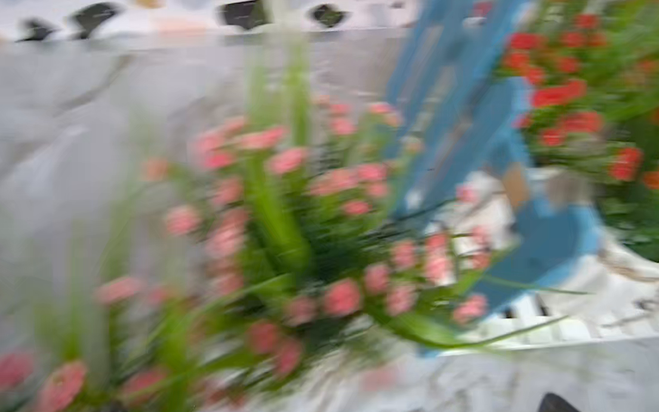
| the point at x=79, y=162 camera depth | 0.309 m |
| farther item, the point at x=108, y=22 vs the point at x=566, y=344 | the point at x=108, y=22 |
| distance camera to the point at x=6, y=78 | 0.334 m |
